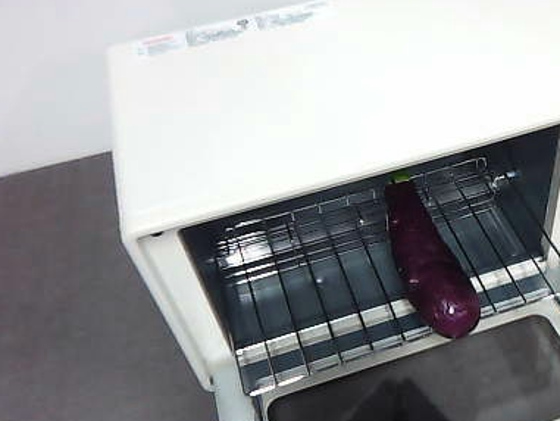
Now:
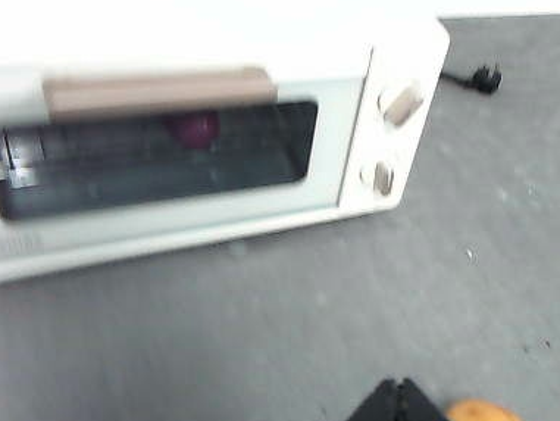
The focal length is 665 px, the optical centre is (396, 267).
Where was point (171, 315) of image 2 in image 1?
hidden
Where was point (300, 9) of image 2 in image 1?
[510, 83]
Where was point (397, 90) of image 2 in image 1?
out of view
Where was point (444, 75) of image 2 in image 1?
out of view
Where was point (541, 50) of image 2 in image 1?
out of view
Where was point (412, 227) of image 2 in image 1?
out of view
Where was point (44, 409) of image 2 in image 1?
out of view
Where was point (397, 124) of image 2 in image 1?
out of view
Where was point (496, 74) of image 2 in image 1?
out of view
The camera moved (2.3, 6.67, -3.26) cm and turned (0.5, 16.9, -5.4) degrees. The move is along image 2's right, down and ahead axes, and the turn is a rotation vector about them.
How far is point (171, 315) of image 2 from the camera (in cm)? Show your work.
Same point in image 1: hidden, so can't triangulate
Depth ≈ 53.1 cm
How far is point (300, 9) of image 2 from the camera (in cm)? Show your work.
Same point in image 1: (510, 83)
Lens distortion: small
With the camera's turn undone = (510, 83) rotated by (-0.5, -16.9, 5.4) degrees = (329, 93)
Parallax in y = 93 − 9 = 84 px
Pixels from centre = 93 − 267 = -174 px
Depth = (focal length × move down − pixels from centre × move ahead) ÷ parallax = (665 × 6.67 − (-174) × (-3.26)) ÷ 84 = (4435.55 − 567.24) ÷ 84 = 3868.31 ÷ 84 = 46.1 cm
